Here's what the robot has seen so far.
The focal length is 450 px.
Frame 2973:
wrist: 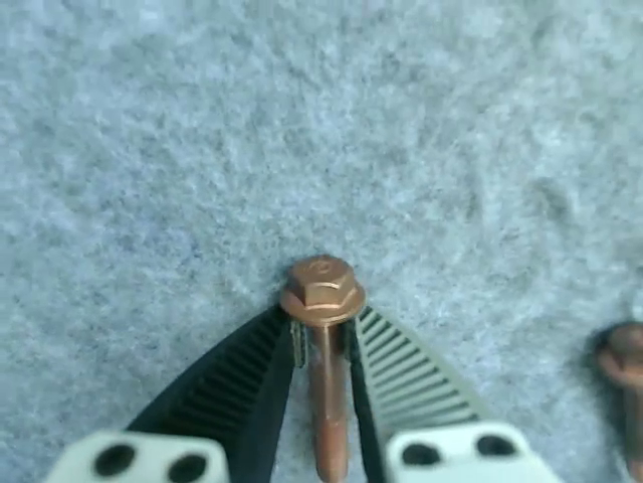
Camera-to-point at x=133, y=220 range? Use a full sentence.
From the viewpoint of this photo, the point at x=133, y=220 is 0.111 metres away.

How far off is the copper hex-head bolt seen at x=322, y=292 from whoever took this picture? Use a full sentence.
The camera is separated from the copper hex-head bolt seen at x=322, y=292 by 0.107 metres.

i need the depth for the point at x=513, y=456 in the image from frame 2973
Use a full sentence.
The distance from the camera to the point at x=513, y=456 in the image from frame 2973 comes out to 0.075 metres.

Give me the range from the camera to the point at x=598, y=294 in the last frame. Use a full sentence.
The point at x=598, y=294 in the last frame lies at roughly 0.122 metres from the camera.

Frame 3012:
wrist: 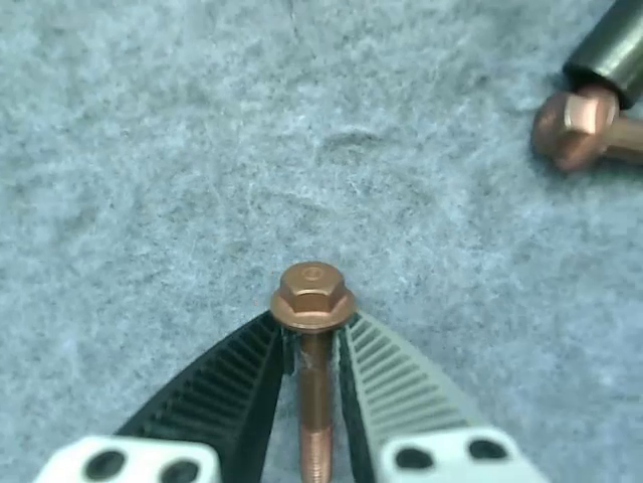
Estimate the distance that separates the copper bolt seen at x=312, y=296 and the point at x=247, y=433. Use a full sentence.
The real-world distance between the copper bolt seen at x=312, y=296 and the point at x=247, y=433 is approximately 0.033 metres.

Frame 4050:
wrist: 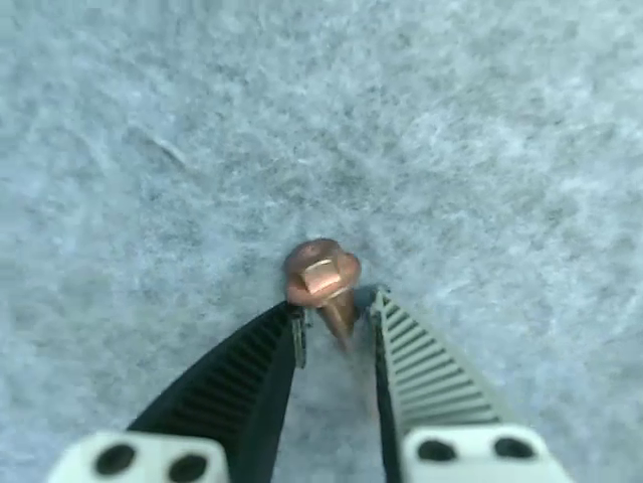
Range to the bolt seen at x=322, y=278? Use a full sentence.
The z-distance from the camera to the bolt seen at x=322, y=278 is 0.112 metres.

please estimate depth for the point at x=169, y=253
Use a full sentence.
Along the camera's viewing axis, the point at x=169, y=253 is 0.123 metres out.

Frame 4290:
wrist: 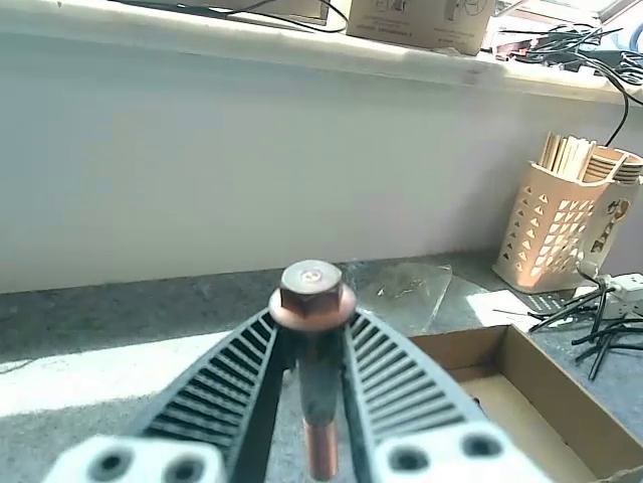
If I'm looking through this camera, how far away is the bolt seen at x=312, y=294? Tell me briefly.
The depth of the bolt seen at x=312, y=294 is 0.108 metres.

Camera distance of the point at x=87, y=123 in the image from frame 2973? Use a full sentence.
The camera depth at the point at x=87, y=123 in the image from frame 2973 is 0.103 metres.

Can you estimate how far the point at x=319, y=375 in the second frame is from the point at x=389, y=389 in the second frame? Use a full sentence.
The point at x=319, y=375 in the second frame lies at a distance from the point at x=389, y=389 in the second frame of about 0.029 metres.

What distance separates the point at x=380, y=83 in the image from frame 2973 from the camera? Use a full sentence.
Along the camera's viewing axis, the point at x=380, y=83 in the image from frame 2973 is 0.101 metres out.

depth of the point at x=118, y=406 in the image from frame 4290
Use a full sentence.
The point at x=118, y=406 in the image from frame 4290 sits 0.345 metres from the camera.

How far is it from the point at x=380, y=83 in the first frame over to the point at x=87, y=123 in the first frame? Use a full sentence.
Between the point at x=380, y=83 in the first frame and the point at x=87, y=123 in the first frame, the distance is 0.067 metres.

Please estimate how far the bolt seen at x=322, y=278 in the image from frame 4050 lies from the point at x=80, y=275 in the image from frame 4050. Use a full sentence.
The vector from the bolt seen at x=322, y=278 in the image from frame 4050 to the point at x=80, y=275 in the image from frame 4050 has a length of 0.070 metres.

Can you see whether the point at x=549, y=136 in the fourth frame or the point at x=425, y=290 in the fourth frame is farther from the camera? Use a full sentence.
Measured from the camera, the farther of the point at x=549, y=136 in the fourth frame and the point at x=425, y=290 in the fourth frame is the point at x=549, y=136 in the fourth frame.

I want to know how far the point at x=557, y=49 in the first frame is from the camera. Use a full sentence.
Judging by eye, the point at x=557, y=49 in the first frame is 0.100 metres from the camera.

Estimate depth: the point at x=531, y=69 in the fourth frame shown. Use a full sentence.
Looking through the camera, the point at x=531, y=69 in the fourth frame shown is about 0.551 metres away.

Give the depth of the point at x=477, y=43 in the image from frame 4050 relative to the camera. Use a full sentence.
The depth of the point at x=477, y=43 in the image from frame 4050 is 0.097 metres.

